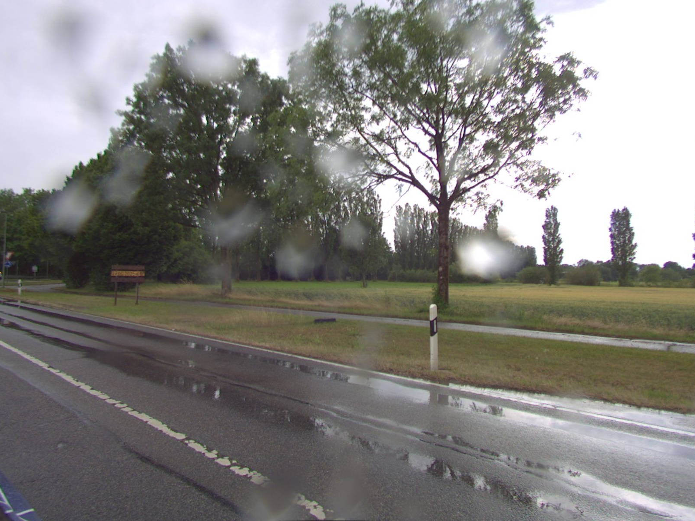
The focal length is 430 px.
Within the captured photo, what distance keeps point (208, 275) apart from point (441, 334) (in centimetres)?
6391

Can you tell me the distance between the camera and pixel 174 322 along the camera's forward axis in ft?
46.5

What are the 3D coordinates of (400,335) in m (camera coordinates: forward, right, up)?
(11.56, 1.41, -1.93)

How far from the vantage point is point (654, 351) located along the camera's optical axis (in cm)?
944

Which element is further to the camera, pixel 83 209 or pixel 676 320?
pixel 83 209

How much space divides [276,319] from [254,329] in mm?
2005

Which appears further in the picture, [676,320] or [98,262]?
[98,262]

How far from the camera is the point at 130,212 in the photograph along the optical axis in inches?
1021

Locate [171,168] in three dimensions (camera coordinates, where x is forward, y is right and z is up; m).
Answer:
(22.45, -9.24, 4.69)

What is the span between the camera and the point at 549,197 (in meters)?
18.8

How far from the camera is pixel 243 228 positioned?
2564 centimetres

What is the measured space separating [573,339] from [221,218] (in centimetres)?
1963

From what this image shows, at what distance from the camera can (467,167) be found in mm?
19117

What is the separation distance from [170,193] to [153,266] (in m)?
9.28

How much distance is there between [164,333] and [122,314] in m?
6.61

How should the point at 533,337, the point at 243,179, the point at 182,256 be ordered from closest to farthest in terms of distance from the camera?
1. the point at 533,337
2. the point at 243,179
3. the point at 182,256

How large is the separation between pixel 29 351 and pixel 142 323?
591 centimetres

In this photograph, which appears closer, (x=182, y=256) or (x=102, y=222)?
(x=102, y=222)

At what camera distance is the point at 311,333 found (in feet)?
39.1

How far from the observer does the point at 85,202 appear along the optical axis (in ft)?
103

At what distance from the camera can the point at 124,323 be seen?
524 inches

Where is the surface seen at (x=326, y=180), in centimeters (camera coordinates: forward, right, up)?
(1341, -65, 241)

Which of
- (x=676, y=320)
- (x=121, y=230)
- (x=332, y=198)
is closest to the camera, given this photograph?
(x=332, y=198)
